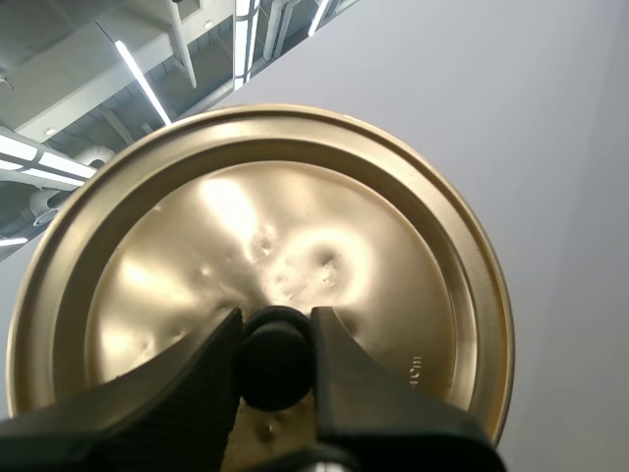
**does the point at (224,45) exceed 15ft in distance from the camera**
No.

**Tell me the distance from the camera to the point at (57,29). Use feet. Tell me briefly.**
Roughly 6.7ft.

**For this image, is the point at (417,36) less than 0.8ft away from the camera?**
No.

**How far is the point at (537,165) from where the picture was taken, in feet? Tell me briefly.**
Close to 1.6ft.

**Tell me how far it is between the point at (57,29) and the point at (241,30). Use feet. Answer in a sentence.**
I'd say 3.9ft.

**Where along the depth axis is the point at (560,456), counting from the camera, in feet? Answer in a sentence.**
Its depth is about 1.7ft.

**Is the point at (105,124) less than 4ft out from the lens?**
No.

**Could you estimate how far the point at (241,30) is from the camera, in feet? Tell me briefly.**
Maybe 9.2ft.

